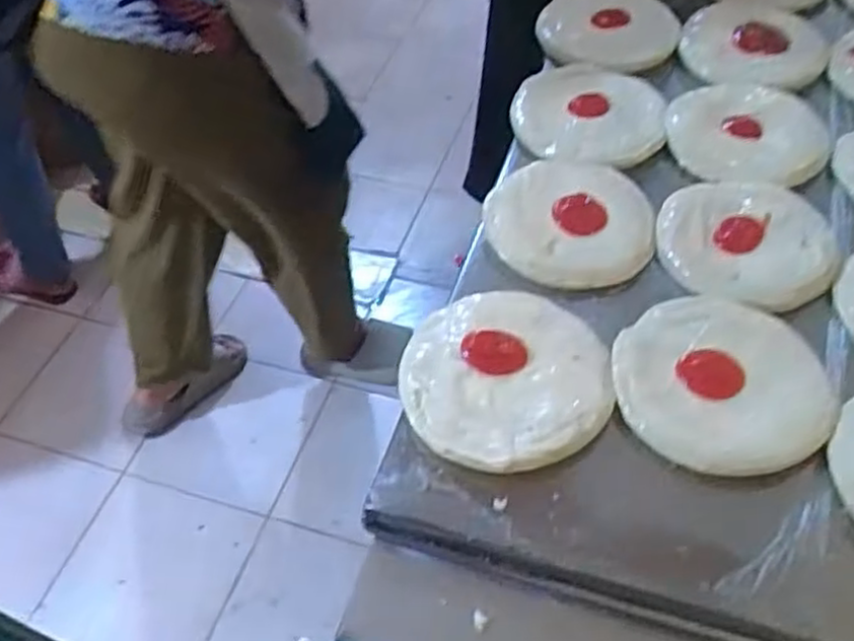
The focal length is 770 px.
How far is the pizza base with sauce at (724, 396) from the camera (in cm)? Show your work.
Opposite edges: (613, 388), (834, 388)
Physical size ≈ 16.1 cm
Apparent size = 834 - 613 = 221 px
Depth = focal length × physical size / apparent size = 770 × 16.1 / 221 = 56.1 cm
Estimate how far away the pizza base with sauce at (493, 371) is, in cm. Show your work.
Opposite edges: (398, 385), (613, 385)
Physical size ≈ 15.8 cm
Apparent size = 613 - 398 = 215 px
Depth = focal length × physical size / apparent size = 770 × 15.8 / 215 = 56.6 cm
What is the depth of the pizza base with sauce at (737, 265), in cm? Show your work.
Opposite edges: (656, 219), (839, 265)
Physical size ≈ 16.0 cm
Apparent size = √((839 - 656)² + (265 - 219)²) = 189 px
Depth = focal length × physical size / apparent size = 770 × 16.0 / 189 = 65.2 cm
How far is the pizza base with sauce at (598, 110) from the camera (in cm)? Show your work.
Opposite edges: (511, 105), (664, 126)
Physical size ≈ 15.5 cm
Apparent size = √((664 - 511)² + (126 - 105)²) = 154 px
Depth = focal length × physical size / apparent size = 770 × 15.5 / 154 = 77.5 cm
